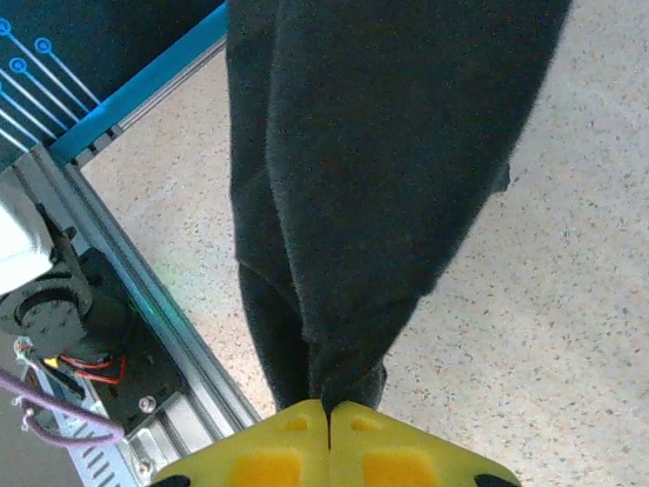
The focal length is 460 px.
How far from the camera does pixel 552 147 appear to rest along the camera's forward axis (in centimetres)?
40.7

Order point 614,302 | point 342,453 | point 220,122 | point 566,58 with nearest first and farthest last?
point 342,453
point 614,302
point 566,58
point 220,122

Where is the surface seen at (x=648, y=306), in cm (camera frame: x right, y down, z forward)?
(23.5, 4.6, 33.0)

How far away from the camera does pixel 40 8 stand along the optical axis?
51.3cm

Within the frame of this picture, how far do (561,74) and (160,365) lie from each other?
457 mm

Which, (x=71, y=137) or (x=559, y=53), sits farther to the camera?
(x=71, y=137)

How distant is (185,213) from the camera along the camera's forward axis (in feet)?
1.578

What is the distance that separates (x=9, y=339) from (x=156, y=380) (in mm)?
196

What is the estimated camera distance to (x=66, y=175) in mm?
556

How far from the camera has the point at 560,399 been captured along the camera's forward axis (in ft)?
1.043

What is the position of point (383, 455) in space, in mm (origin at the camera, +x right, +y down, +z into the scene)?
(9, 33, 70)

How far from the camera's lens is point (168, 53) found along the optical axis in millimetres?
627

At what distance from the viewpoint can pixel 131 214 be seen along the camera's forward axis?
1.640 ft

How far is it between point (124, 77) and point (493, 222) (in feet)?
1.671

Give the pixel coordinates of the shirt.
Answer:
[393,145]

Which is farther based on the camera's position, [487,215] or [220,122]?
[220,122]

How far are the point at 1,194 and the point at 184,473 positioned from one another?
258 mm

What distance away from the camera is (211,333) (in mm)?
411
